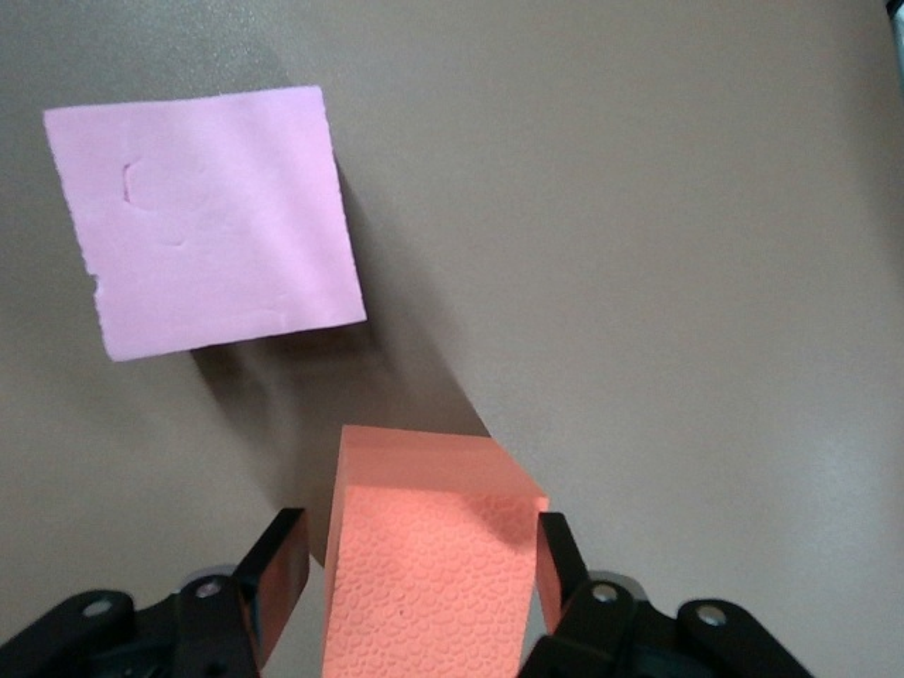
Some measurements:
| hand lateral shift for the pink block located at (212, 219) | 5cm to the left. |
